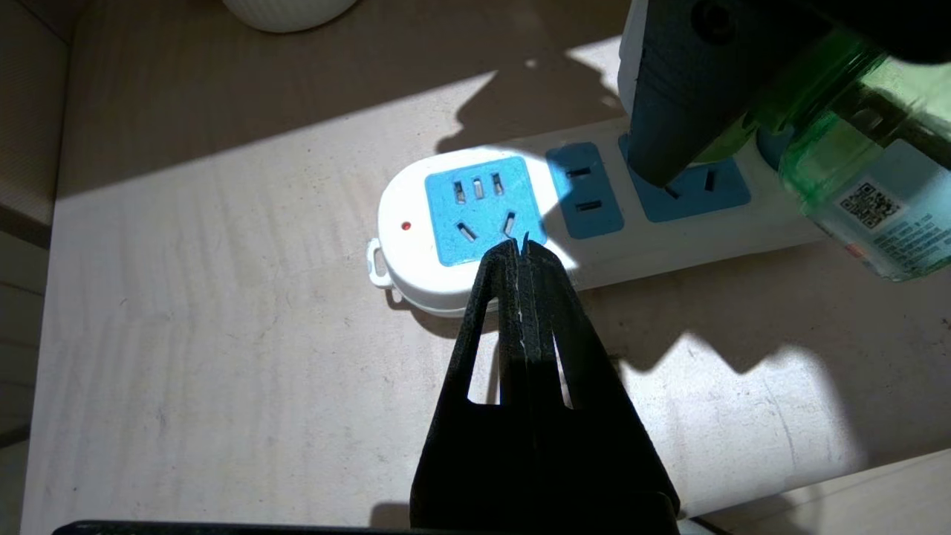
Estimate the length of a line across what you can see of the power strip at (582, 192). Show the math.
Physical size: about 5.3 cm
Edges: (569, 129), (602, 285)
Apparent size = sqrt((602 - 569)^2 + (285 - 129)^2) = 159 px
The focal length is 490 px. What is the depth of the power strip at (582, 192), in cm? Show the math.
Distance = focal length * physical size / apparent size = 490 * 5.3 / 159 = 16.3 cm
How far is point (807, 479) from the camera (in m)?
0.163
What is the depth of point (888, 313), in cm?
17.6
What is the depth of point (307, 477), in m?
0.186
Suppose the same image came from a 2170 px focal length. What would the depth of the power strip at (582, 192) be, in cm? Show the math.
Distance = focal length * physical size / apparent size = 2170 * 5.3 / 159 = 72.3 cm
